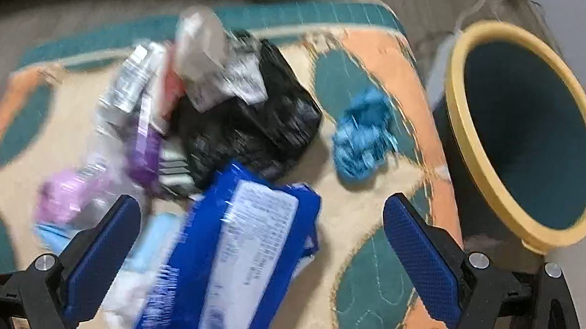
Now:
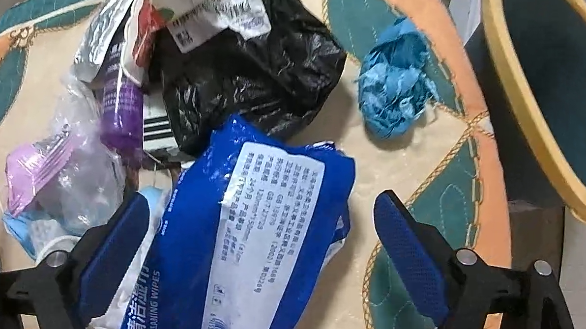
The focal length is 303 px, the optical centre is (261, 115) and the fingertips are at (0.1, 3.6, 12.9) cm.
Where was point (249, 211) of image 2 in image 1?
[244, 227]
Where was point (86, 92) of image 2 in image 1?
[113, 132]
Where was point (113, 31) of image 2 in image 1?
[141, 87]
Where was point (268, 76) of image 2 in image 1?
[262, 132]
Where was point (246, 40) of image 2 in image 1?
[248, 105]
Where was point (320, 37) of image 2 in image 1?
[303, 102]
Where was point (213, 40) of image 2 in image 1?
[222, 104]
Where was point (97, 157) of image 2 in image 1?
[124, 187]
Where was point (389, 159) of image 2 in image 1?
[354, 198]
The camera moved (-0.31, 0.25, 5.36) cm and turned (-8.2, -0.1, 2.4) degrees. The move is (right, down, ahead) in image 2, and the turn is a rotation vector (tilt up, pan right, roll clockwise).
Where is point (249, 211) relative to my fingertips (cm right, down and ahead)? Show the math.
Match in image 1: (244, 227)
Lens distortion: too large to triangulate
Estimated depth ~ 10.6 cm
Right of the camera = (x - centre x) * depth / focal length = (249 - 261) * 10.6 / 303 = -0.4 cm
Down from the camera = (y - centre y) * depth / focal length = (211 - 115) * 10.6 / 303 = 3.4 cm
Offset = (right, down, depth) - fingertips = (-0.4, 3.4, 10.6) - (0.1, 3.6, 12.9) = (-0.5, -0.2, -2.3) cm
Between the fingers? yes
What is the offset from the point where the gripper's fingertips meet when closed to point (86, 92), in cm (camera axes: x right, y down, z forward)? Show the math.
Match in image 1: (113, 132)
Lens distortion: too large to triangulate
Estimated depth ~ 19.9 cm
Right of the camera ~ -13.1 cm
Down from the camera ~ -1.8 cm
Offset = (right, down, depth) - fingertips = (-13.1, -1.8, 19.9) - (0.1, 3.6, 12.9) = (-13.2, -5.4, 7.0) cm
Between the fingers? no
